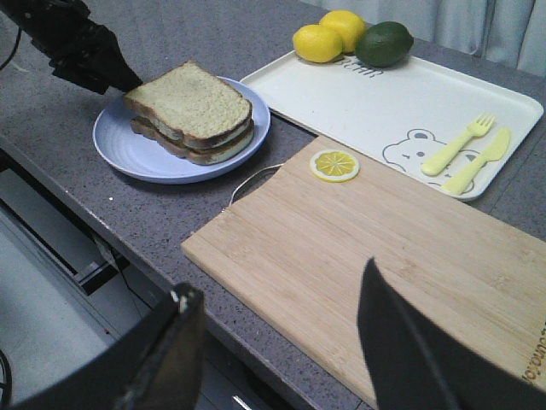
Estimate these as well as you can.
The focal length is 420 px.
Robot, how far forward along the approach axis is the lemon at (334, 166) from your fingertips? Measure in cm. 37.6 cm
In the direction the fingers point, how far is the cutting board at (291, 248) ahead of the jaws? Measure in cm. 27.1 cm
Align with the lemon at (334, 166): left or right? right
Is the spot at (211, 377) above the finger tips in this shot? no
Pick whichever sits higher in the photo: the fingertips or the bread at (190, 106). the bread at (190, 106)
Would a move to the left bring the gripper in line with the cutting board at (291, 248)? no
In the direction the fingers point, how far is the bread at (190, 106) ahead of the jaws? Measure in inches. 16.9 in
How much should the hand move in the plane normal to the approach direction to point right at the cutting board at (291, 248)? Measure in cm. right: 1.6 cm; down: 12.3 cm
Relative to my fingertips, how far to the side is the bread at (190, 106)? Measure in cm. left: 10.5 cm
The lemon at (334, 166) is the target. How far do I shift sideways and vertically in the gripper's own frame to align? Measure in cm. right: 7.0 cm; down: 7.0 cm
